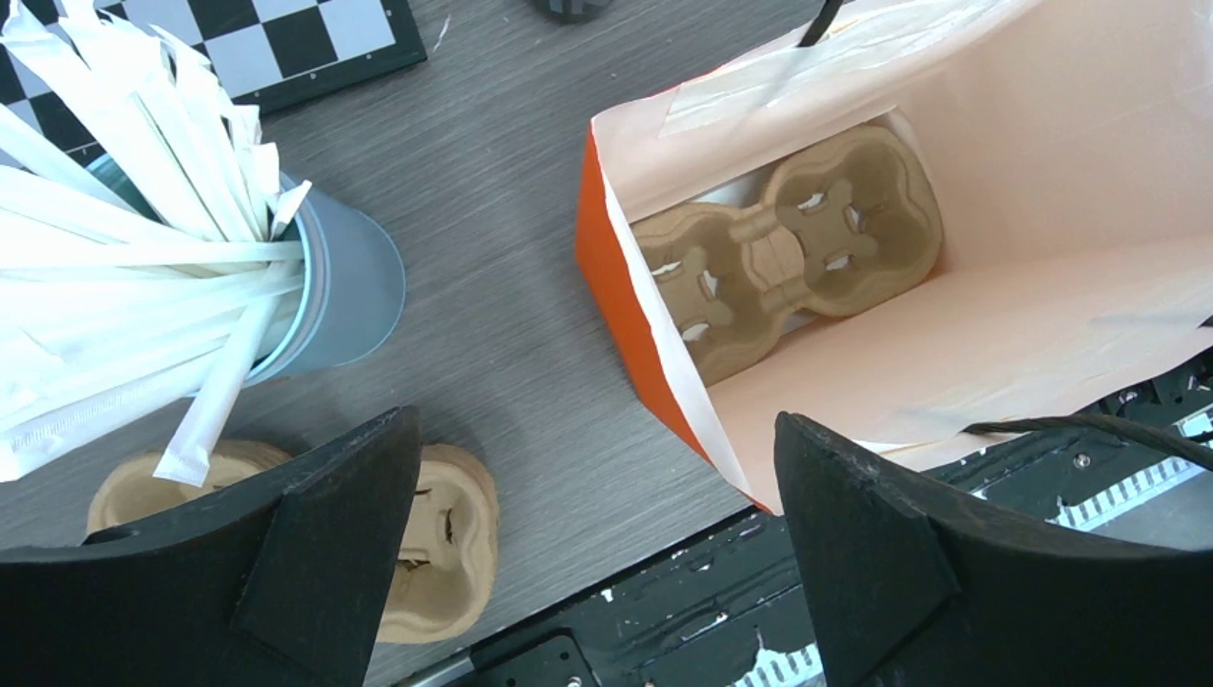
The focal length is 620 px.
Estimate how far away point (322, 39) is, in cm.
37.4
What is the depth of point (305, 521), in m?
0.091
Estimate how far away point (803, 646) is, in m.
0.436
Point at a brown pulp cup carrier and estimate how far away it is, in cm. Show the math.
Pixel: (827, 249)
Edge pixels: (769, 180), (828, 315)
Apparent size = √((828 − 769)² + (315 − 180)²) = 147 px
Actual size ≈ 9.3 cm
Depth = focal length × actual size / apparent size = 620 × 9.3 / 147 = 39.2 cm
